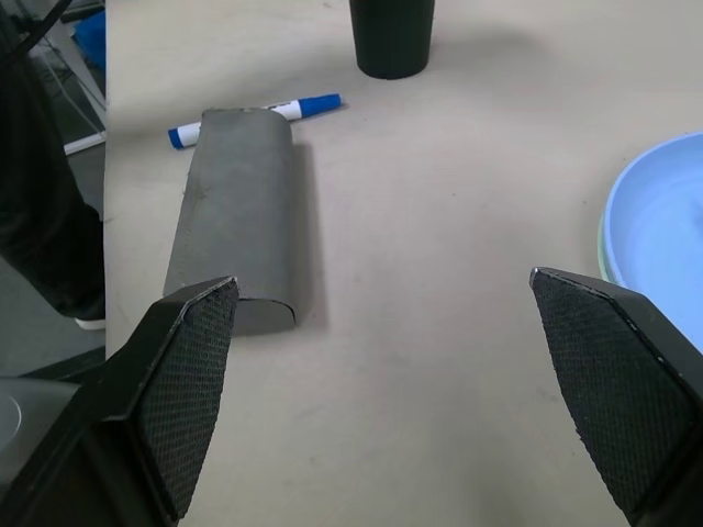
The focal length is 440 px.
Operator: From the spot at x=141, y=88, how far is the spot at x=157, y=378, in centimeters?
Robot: 40.7 centimeters
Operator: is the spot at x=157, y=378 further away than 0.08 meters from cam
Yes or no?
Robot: no
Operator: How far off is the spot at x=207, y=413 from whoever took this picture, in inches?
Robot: 3.1 inches
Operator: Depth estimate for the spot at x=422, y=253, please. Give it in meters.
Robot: 0.239 meters
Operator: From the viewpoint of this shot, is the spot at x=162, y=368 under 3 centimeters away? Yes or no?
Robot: no
